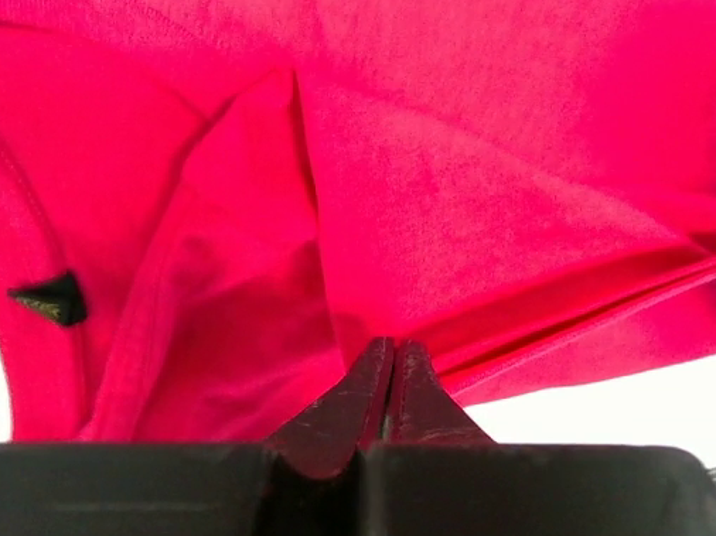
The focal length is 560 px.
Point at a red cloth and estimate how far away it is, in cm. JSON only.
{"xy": [521, 159], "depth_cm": 20.1}
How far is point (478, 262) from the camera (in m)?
0.193
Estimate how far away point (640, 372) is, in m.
0.279
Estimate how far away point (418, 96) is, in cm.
18.1
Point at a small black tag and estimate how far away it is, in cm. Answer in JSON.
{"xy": [55, 299], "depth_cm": 16.3}
